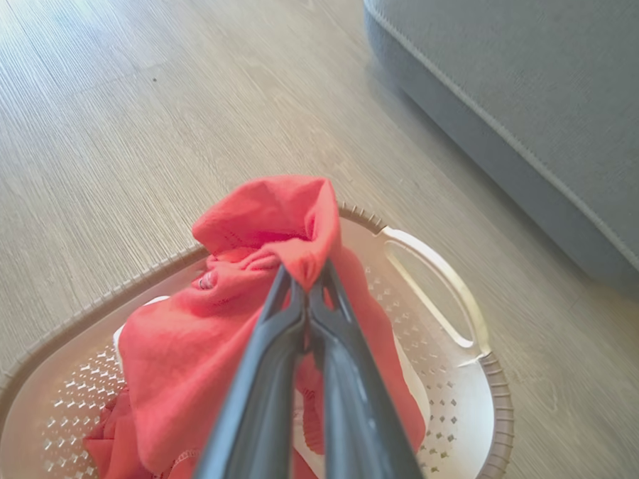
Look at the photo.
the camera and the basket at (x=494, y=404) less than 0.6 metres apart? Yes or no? yes
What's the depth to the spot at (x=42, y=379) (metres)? approximately 0.210 metres
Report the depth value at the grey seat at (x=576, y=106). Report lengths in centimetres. approximately 31.9 centimetres
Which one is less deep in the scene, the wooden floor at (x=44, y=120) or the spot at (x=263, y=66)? the wooden floor at (x=44, y=120)
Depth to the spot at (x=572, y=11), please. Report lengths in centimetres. approximately 28.3 centimetres
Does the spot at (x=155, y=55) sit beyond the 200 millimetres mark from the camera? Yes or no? yes
